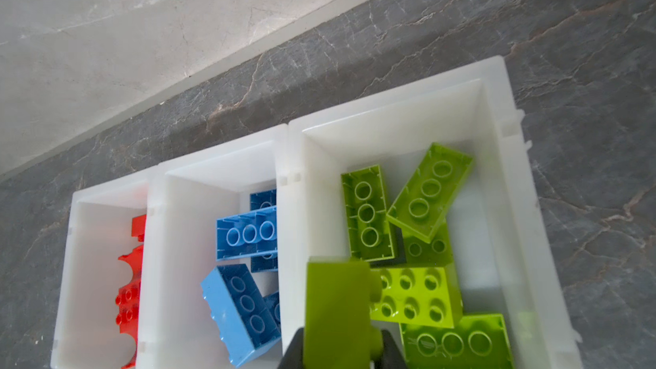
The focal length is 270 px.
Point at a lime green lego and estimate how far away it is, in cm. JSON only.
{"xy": [417, 212], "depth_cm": 17.8}
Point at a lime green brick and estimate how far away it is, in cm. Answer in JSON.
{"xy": [372, 235], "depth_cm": 18.8}
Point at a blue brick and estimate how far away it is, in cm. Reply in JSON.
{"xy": [247, 326], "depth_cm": 17.9}
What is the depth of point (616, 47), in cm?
17.4
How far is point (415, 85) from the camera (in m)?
0.139
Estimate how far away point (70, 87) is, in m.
0.363
